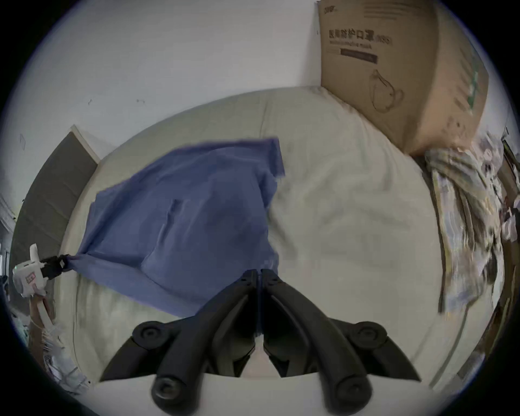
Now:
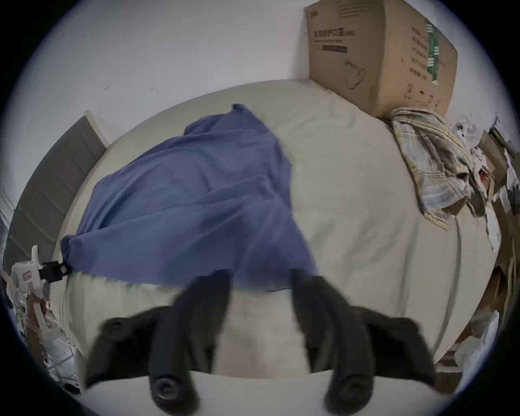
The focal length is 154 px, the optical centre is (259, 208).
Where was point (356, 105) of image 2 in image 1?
[385, 134]
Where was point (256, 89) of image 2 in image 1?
[259, 103]
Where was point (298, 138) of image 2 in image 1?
[324, 219]
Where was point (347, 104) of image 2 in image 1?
[376, 134]
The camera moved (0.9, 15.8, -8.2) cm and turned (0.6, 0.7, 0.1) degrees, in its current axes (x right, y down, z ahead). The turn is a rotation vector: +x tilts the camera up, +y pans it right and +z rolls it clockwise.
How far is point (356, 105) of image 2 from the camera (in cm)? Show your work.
Match in image 1: (385, 134)
Lens distortion: too large to triangulate
Depth: about 39.3 cm
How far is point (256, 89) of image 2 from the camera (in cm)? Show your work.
Match in image 1: (259, 103)
Lens distortion: too large to triangulate
Depth: about 55.9 cm
